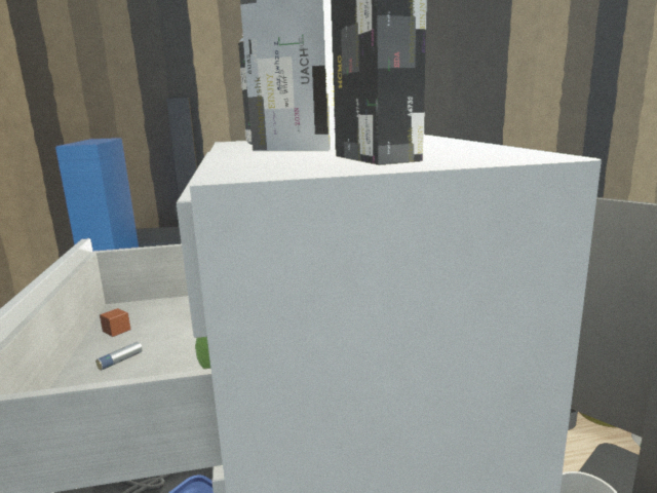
For pixel 339,267 and the block at 115,323, whose distance to the camera is larger?
block at 115,323

For the box at 288,74 and pixel 210,479, whose distance to the camera is larger?
pixel 210,479

For pixel 340,394 and the battery at 118,355, whose distance to the camera is larger?
battery at 118,355

For pixel 392,450 and pixel 127,217, whose distance to the camera is larger?
pixel 127,217

For pixel 462,298 and pixel 632,239, whose distance to the camera is larger?
pixel 632,239

I want to know how far the block at 115,323 is from pixel 340,394. I need it in cm.
37.4

